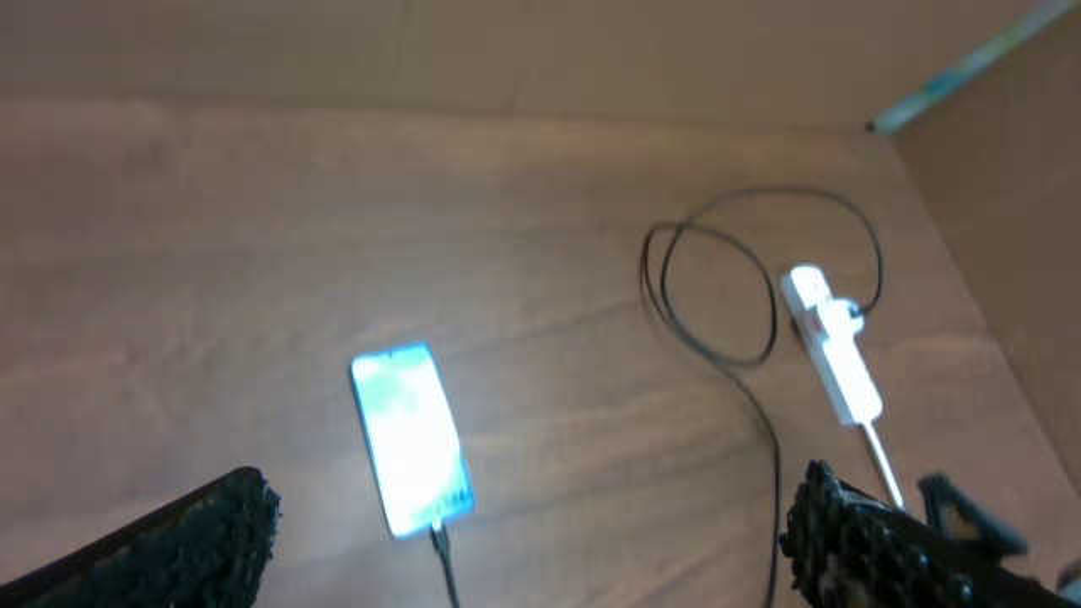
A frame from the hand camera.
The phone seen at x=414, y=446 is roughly 7.6 cm across.
